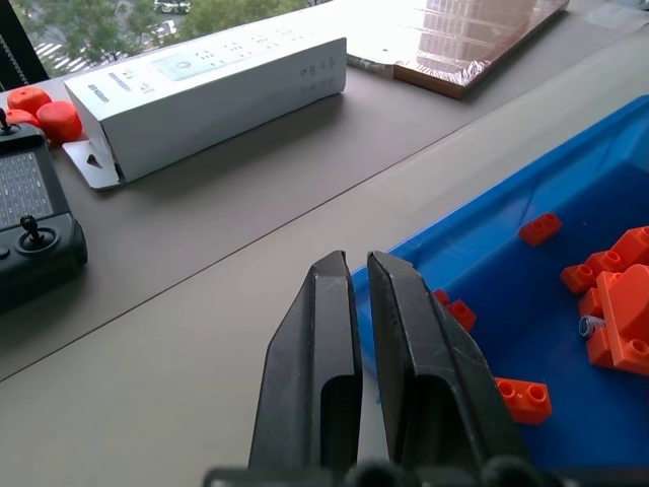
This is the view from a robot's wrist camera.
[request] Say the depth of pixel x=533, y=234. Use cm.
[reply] Its depth is about 26.6 cm.
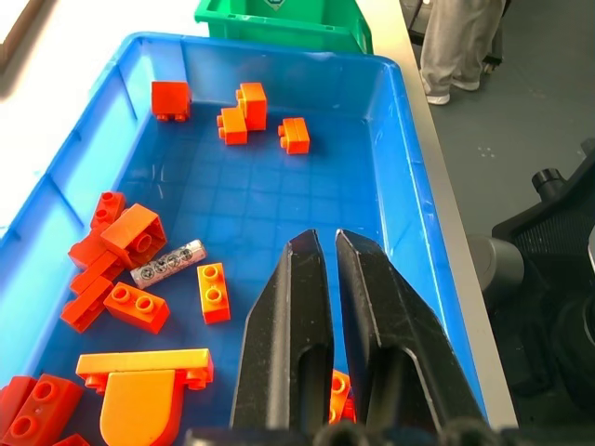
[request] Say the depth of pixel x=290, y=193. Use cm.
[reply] Its depth is about 27.9 cm.
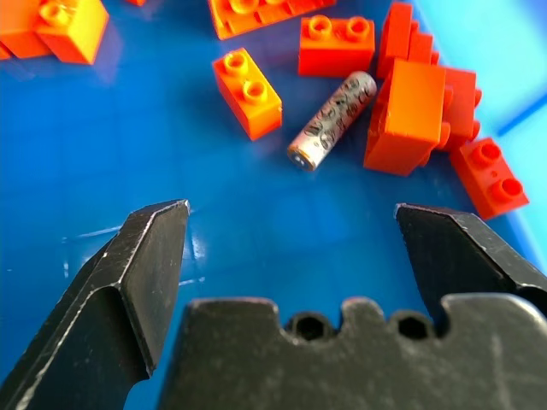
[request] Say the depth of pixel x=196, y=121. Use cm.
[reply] Its depth is about 14.6 cm.
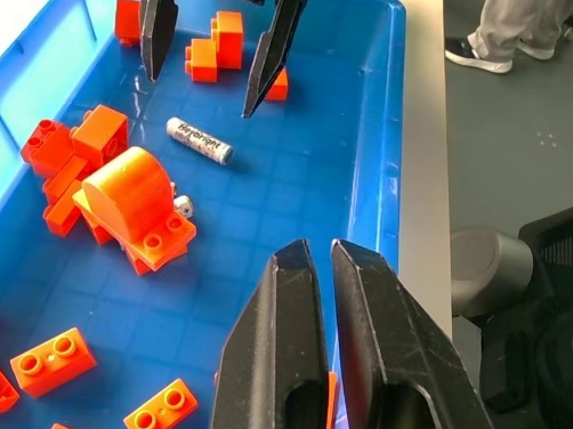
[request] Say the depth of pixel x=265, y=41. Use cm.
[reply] Its depth is about 26.4 cm.
